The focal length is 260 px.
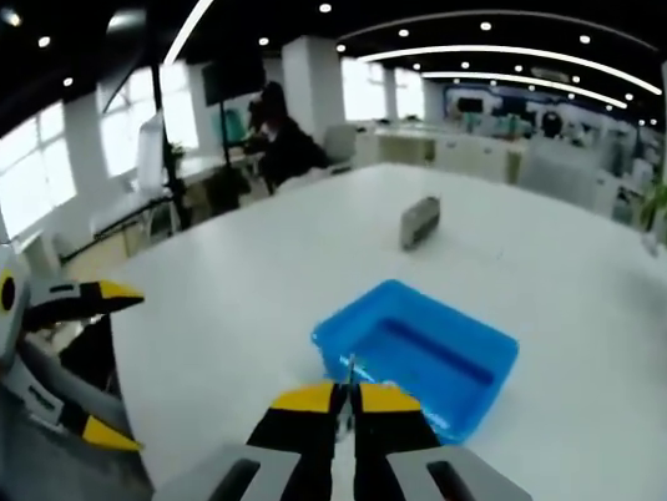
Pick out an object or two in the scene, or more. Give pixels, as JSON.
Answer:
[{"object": "tweezers", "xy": [349, 372]}]

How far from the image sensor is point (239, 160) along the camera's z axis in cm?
194.7

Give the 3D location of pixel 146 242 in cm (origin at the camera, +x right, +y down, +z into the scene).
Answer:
(-153.0, -6.6, 177.4)

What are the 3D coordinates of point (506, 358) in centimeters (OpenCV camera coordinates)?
(16.5, 10.4, 19.9)

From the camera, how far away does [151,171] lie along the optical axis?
64.7cm

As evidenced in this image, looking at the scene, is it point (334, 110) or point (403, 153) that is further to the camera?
point (334, 110)

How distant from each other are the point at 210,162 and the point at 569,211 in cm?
253.1

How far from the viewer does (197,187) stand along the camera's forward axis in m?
2.557

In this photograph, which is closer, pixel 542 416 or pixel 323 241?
pixel 542 416

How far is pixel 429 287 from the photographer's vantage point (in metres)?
0.372

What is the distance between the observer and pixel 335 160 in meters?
2.185

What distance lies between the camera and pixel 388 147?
302.7cm

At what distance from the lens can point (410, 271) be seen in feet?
1.349

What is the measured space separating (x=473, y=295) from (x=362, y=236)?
0.850 feet

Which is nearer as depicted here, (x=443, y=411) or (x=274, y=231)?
(x=443, y=411)

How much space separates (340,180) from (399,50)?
4300mm

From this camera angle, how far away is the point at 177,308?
1.231ft

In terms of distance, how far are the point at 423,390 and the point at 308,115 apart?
375.8 cm
